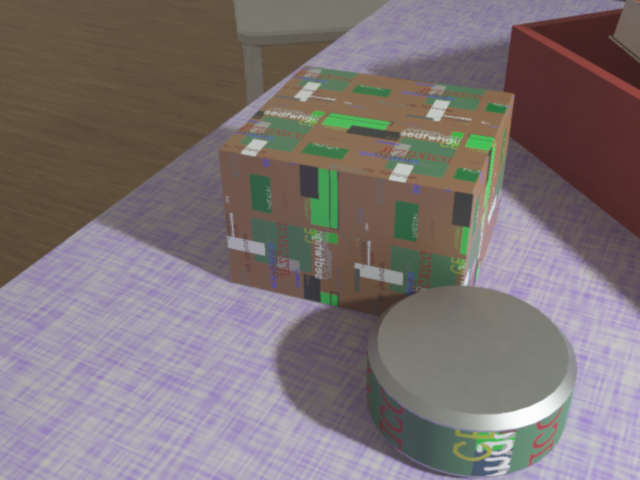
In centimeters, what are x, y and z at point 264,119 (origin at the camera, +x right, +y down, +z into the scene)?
(-2.8, -6.1, 38.5)

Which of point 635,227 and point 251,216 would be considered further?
point 635,227

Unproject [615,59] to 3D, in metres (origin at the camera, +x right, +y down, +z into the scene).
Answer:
(0.210, -0.128, 0.545)

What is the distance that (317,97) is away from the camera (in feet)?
1.331

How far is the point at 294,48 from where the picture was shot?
2705 millimetres

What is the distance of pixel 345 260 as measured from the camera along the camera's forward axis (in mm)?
370

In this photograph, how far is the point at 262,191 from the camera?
1.199 ft

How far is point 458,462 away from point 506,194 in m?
0.224

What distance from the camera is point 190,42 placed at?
277.0 centimetres

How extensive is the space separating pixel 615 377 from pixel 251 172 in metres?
0.191

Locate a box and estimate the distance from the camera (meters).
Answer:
(364, 187), 0.343 meters

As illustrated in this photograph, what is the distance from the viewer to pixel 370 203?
0.347 meters

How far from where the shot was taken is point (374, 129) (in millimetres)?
374

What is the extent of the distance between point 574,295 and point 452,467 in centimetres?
13.9

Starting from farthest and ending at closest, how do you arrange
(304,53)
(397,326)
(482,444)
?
(304,53) > (397,326) > (482,444)

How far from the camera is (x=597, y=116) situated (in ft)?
1.464

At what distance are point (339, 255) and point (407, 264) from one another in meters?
0.034

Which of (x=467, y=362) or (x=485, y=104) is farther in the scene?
(x=485, y=104)
